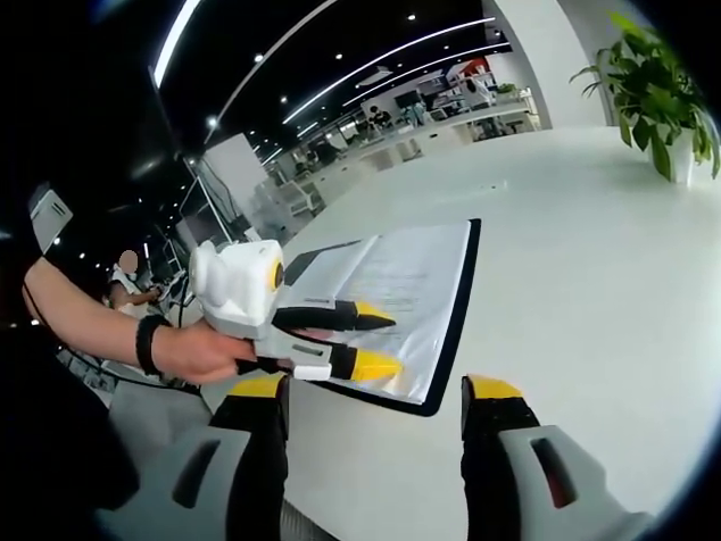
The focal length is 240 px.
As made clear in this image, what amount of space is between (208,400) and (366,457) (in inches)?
13.17

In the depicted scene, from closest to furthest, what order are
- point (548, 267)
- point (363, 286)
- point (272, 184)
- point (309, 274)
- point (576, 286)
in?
1. point (576, 286)
2. point (548, 267)
3. point (363, 286)
4. point (309, 274)
5. point (272, 184)

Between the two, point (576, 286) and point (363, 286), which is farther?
point (363, 286)

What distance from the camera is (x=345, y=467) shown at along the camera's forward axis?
15.6 centimetres

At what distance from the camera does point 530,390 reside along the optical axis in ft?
0.441

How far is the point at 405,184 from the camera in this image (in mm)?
737

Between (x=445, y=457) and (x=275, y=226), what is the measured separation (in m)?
4.305

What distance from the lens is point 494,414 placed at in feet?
0.203

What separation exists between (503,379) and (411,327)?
0.111 metres

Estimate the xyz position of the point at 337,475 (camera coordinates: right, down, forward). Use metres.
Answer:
(-0.022, 0.177, 0.151)

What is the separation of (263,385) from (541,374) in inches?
7.70

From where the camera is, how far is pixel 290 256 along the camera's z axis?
2.336 ft

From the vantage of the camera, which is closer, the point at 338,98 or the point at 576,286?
the point at 576,286

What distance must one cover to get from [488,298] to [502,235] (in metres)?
0.123

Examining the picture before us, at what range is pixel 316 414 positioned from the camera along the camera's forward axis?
218 mm

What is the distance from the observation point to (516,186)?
38.8 centimetres

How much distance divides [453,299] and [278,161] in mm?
5372

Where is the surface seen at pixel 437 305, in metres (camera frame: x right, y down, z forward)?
(0.084, 0.038, 0.252)

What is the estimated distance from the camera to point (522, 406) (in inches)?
2.38

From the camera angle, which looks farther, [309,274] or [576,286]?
[309,274]

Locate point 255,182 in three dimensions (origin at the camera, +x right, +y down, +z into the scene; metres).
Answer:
(-2.093, -1.750, 4.222)

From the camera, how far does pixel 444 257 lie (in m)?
0.320

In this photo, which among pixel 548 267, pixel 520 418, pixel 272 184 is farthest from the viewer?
pixel 272 184
